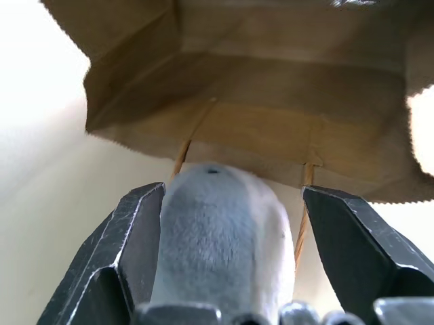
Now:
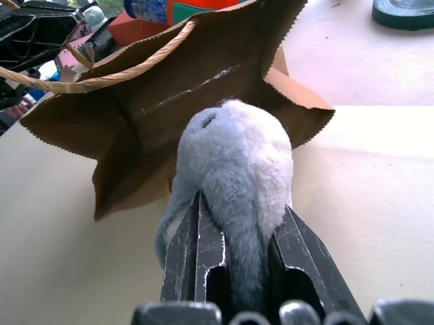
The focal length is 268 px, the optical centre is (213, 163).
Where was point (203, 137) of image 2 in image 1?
moved
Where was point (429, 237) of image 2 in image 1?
out of view
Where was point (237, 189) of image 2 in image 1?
moved
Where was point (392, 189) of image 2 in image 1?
out of view
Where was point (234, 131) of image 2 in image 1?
moved
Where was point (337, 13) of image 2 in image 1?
out of view
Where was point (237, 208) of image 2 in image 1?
moved
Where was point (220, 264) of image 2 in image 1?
on the gripper
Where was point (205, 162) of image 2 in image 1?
moved
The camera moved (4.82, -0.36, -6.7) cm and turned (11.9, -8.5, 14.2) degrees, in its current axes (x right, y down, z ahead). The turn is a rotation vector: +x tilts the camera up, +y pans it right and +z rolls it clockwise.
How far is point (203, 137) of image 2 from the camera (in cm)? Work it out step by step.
Match in image 1: it moved, so can't triangulate
Estimated depth ≈ 8.4 cm
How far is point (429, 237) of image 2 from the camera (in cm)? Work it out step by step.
Match in image 1: out of view, so can't triangulate
Estimated depth ≈ 15.8 cm
